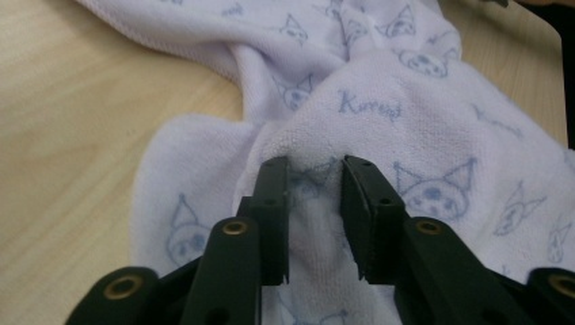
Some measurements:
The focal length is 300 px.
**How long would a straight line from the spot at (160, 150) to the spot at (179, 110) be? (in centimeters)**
about 4.1 cm

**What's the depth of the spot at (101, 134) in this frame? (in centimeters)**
about 12.6 cm

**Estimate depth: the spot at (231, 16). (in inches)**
about 7.0 in

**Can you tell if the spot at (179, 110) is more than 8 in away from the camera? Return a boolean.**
false

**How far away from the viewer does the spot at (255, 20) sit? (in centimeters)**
about 18.4 cm

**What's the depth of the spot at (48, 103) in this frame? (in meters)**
about 0.125 m

